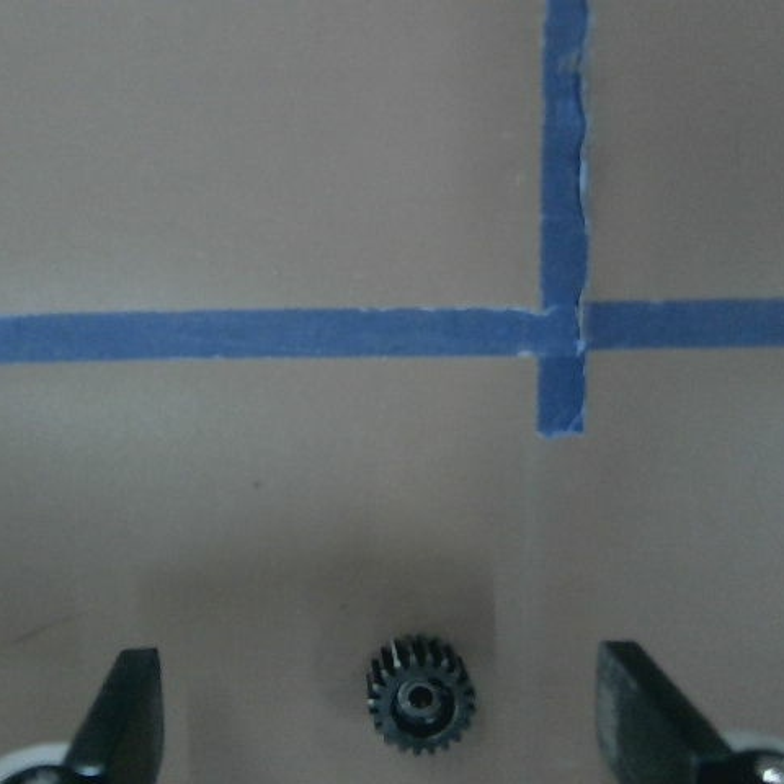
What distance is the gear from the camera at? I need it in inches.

The gear has a depth from the camera of 6.2 inches.

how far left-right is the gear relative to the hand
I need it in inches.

The TCP must translate sideways to align with the gear, by 0.4 inches right.

